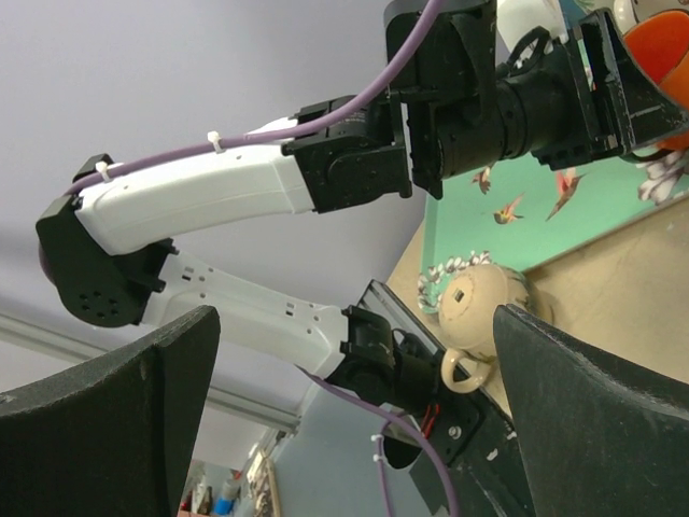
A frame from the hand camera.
Please compare pixel column 646, row 360 and pixel column 622, row 214 and say which is nearer to the camera.
=> pixel column 646, row 360
What's the camera's distance to pixel column 686, row 368 (centimetres)?
=> 33.2
Looking at this photo, what's the depth of pixel column 506, row 183 (centimetres)?
=> 61.4
Give me the range from the camera to pixel column 529, row 103. Answer in centimetres.
=> 31.8
Need depth of pixel column 533, row 471 from the camera. Answer in centimetres.
=> 11.4
